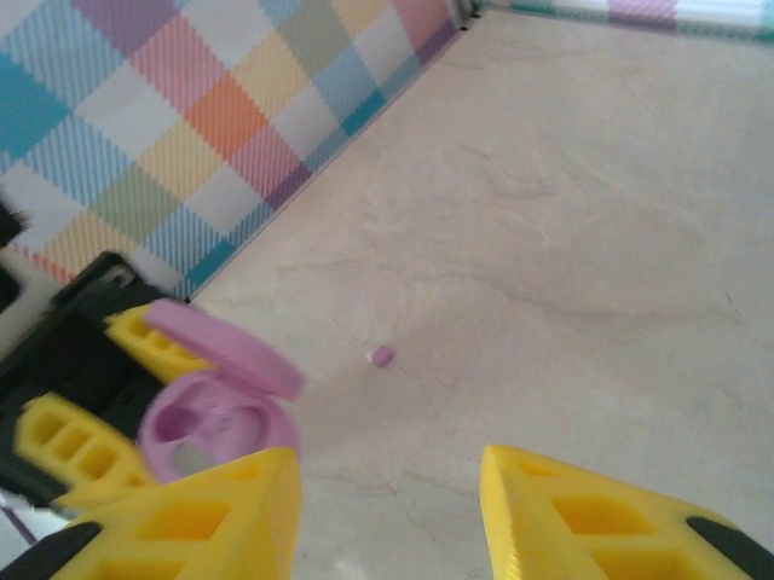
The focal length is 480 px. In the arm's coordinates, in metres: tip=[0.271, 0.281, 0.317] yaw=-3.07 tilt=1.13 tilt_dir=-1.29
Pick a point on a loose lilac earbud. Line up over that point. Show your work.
Loose lilac earbud: at (380, 355)
Where the gripper would land: below the picture
Error right in the picture ≈ -0.140 m
Error up in the picture ≈ 0.202 m
Picture right, in the arm's axes = (cos(yaw), sin(yaw)) = (cos(-3.07), sin(-3.07)) = (-0.997, -0.072)
Picture up, in the arm's axes = (-sin(yaw), cos(yaw)) = (0.072, -0.997)
Move = error right × picture right + error up × picture up = -0.140 × (-0.997, -0.072) + 0.202 × (0.072, -0.997) = (0.154, -0.191) m
Target = tip + move = (0.271, 0.281) + (0.154, -0.191) = (0.425, 0.090) m
Distance to move = √(0.154² + (-0.191)²) = 0.245 m
Lined up to begin with (within 0.02 m)? 0.245 ≥ 0.02, so no
